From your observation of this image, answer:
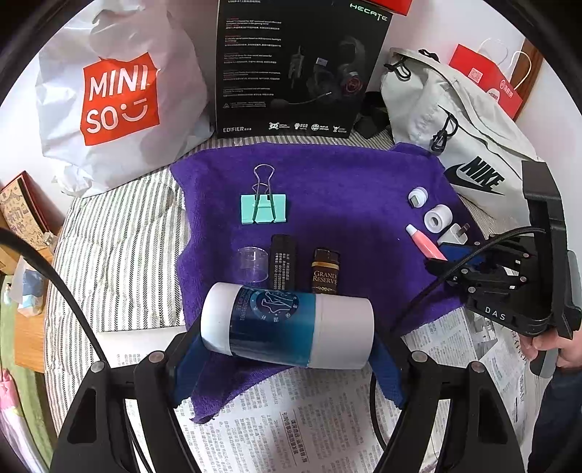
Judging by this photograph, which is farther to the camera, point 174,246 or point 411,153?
point 411,153

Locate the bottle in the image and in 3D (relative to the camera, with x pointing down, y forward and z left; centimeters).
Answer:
(287, 326), at (3.0, 8.7, 0.0)

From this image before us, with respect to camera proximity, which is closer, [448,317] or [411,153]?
[448,317]

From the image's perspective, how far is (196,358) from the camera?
0.081 meters

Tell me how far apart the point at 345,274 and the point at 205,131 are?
9.97 inches

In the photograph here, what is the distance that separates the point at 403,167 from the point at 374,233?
0.438 feet

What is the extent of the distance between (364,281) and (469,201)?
12.68 inches

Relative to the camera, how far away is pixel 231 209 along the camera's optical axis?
20.4cm

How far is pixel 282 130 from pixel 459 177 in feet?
0.975

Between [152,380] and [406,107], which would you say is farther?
[406,107]

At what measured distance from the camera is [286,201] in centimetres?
22.6

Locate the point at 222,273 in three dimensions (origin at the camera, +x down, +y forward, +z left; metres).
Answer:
(0.016, 0.165, 0.049)

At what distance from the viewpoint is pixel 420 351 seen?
72 mm

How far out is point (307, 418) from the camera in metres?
0.133

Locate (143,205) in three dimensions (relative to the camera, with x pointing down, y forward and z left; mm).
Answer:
(-53, 209, 161)

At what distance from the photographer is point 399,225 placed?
0.767 ft

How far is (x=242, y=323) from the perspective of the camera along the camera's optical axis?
3.44 inches

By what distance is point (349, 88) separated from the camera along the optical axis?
242 mm
